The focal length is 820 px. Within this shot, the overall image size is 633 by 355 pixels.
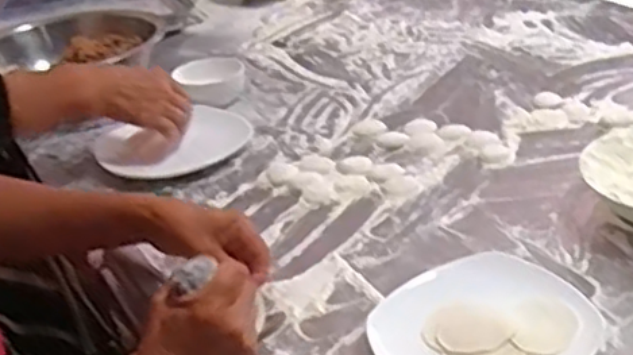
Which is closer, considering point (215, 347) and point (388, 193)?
point (215, 347)

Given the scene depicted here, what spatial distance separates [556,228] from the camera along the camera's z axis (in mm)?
810

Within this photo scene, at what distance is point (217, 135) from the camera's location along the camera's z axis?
105.8 centimetres

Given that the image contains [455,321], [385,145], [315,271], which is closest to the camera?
[455,321]

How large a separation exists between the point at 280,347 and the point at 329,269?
11.3cm

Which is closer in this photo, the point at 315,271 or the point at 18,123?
the point at 315,271

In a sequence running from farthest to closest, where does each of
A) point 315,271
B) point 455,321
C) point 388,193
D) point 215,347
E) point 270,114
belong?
1. point 270,114
2. point 388,193
3. point 315,271
4. point 455,321
5. point 215,347

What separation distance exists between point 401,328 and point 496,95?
19.81 inches

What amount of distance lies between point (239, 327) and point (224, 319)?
1.5cm

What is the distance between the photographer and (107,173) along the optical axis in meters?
1.054

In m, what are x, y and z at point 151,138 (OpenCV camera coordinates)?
(-0.199, -0.049, 1.060)

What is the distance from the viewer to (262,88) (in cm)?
120.6

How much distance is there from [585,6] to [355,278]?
82.1cm

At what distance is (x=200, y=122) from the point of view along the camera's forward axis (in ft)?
3.538

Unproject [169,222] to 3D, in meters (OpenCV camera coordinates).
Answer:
(-0.127, 0.039, 0.757)

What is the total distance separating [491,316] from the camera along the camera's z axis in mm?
685

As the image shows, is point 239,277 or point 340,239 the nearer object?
point 239,277

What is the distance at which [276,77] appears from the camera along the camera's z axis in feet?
4.064

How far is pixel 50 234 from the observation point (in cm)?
77.9

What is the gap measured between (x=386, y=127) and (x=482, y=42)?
31.3 centimetres

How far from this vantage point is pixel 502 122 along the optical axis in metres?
1.023

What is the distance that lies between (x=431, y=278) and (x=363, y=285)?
0.069 m

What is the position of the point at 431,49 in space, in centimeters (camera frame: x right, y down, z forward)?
(17.9, -20.1, 126.8)
